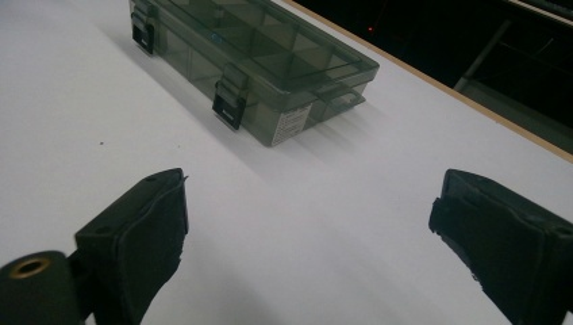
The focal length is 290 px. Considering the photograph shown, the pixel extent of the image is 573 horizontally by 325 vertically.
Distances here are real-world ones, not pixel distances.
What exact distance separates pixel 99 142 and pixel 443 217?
7.12 inches

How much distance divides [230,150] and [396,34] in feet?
6.575

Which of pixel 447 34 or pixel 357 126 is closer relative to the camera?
pixel 357 126

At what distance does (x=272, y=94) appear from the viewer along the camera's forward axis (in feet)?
0.599

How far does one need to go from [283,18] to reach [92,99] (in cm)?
20.3

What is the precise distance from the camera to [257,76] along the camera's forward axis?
187mm

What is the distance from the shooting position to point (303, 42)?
0.305 metres

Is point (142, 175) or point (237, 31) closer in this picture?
point (142, 175)

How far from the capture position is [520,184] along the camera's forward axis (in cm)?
27.2

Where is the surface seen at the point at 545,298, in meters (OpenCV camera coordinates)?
(0.054, 0.028, 0.061)

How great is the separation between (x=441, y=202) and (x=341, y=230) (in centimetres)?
8.5

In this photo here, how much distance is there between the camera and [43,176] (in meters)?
0.146

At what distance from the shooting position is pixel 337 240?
167mm

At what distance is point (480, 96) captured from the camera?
1.484m

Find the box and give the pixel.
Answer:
(262, 61)

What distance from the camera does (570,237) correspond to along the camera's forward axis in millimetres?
58

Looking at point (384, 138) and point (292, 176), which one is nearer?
point (292, 176)

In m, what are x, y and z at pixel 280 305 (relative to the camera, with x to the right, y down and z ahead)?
(-0.002, 0.064, 0.132)
